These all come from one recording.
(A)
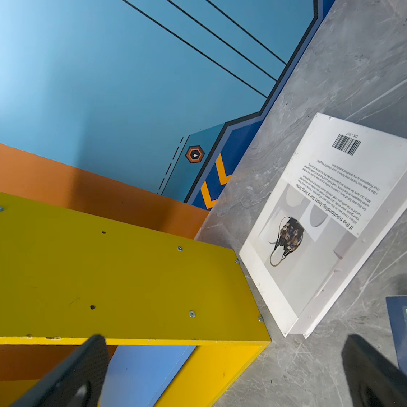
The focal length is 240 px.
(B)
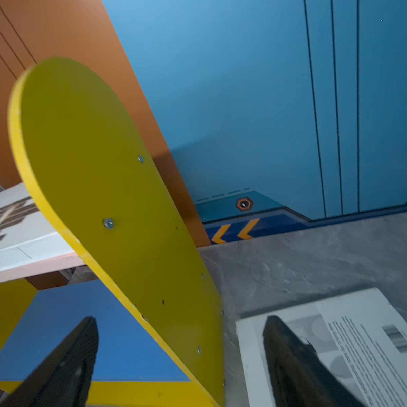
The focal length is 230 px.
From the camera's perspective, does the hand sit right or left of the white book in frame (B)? right
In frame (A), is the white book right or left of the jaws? right
